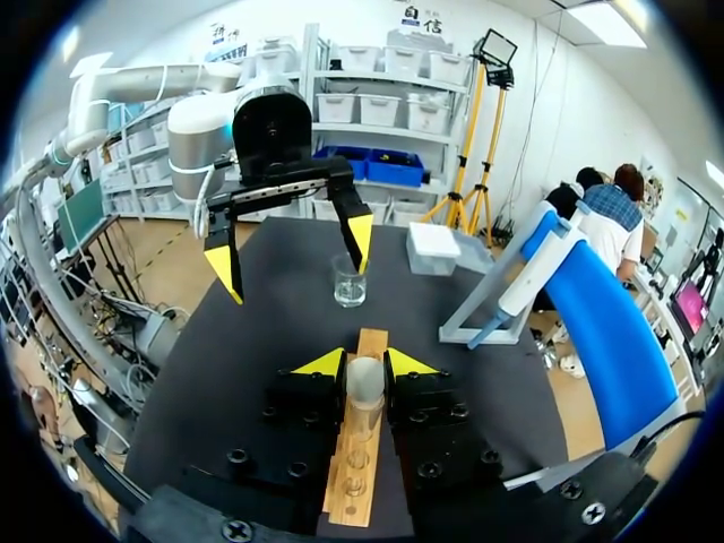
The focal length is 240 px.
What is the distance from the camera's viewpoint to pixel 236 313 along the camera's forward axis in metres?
0.397

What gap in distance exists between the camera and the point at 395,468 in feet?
0.716

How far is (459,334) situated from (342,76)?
5.668 feet

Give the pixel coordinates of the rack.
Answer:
(350,480)

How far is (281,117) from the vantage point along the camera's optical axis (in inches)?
6.06

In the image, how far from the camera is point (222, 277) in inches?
5.30

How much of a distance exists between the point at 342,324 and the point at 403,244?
30.4cm

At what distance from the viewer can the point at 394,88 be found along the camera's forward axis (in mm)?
1617

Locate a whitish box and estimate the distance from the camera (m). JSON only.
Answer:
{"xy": [432, 248], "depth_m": 0.508}

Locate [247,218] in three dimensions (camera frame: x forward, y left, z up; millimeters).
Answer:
(2029, 1132, 440)

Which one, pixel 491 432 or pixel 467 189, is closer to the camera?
pixel 491 432

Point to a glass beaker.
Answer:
(350, 281)

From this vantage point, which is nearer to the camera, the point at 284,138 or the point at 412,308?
the point at 284,138

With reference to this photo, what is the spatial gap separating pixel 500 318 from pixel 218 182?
441mm

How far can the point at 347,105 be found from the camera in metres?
1.443

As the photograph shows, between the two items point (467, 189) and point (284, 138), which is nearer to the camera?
point (284, 138)

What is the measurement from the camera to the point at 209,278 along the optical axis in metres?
1.511

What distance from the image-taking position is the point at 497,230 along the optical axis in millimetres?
2350

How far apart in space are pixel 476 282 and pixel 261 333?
0.475m

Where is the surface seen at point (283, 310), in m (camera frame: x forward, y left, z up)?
(0.421, 0.156, -0.084)
